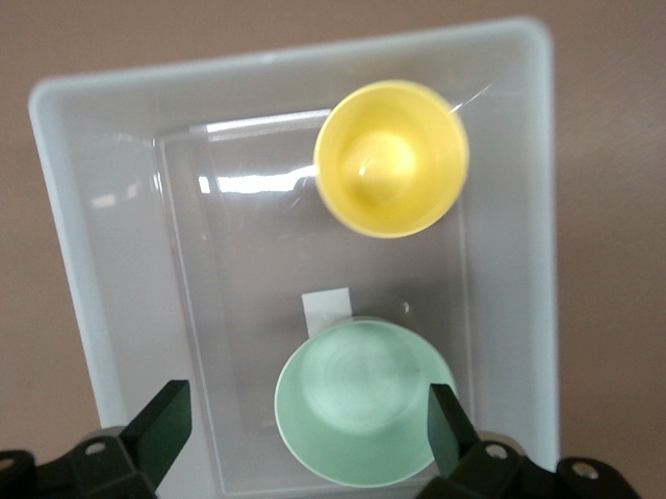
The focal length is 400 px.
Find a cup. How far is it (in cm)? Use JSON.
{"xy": [390, 158], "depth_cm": 28.5}
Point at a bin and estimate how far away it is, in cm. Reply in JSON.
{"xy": [72, 260], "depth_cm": 20.2}
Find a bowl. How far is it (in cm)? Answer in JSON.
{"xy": [365, 400], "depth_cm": 31.4}
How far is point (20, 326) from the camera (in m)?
0.313
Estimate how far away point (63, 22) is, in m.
0.277
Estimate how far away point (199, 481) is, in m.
0.308
